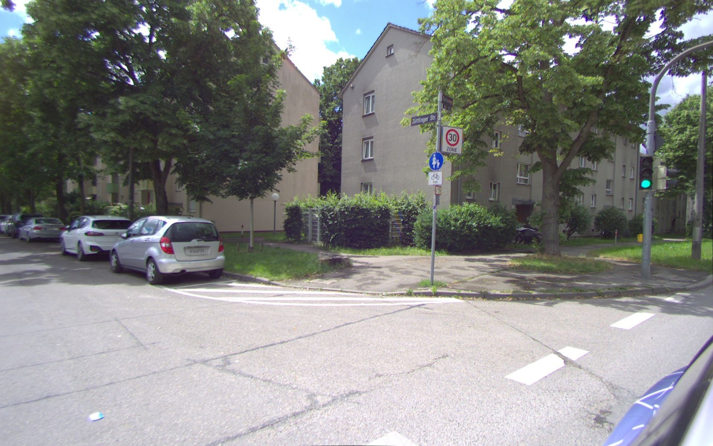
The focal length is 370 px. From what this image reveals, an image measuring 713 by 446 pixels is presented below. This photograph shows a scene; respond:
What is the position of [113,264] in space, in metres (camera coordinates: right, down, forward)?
(-6.70, 1.24, 10.37)

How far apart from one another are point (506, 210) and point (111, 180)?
43999 mm

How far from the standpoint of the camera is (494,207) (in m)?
16.8

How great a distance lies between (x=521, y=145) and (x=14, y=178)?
43.1 m

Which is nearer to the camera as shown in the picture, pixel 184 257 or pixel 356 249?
pixel 184 257

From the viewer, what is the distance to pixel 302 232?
1962 centimetres

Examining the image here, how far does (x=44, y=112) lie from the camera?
53.6 ft

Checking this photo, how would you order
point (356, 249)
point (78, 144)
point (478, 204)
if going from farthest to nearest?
point (78, 144) > point (478, 204) > point (356, 249)

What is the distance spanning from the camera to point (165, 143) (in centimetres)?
1382

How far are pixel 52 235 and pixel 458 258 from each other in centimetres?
2252

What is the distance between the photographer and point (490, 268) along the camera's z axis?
34.6 feet

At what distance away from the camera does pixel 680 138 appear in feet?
108

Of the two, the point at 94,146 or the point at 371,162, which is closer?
the point at 94,146

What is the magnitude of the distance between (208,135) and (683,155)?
40514 millimetres

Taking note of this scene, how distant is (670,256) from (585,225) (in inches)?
365

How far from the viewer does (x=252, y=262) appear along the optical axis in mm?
10803

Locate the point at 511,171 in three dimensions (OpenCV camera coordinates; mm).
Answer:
(9133, -2610, 21042)

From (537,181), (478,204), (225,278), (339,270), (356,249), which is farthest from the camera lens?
(537,181)

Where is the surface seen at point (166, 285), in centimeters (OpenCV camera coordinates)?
(-415, 145, 828)

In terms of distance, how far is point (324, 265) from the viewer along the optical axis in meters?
10.6

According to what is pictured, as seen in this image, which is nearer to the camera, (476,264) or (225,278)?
(225,278)

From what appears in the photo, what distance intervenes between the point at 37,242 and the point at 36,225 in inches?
57.1

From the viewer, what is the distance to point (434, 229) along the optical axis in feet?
50.3
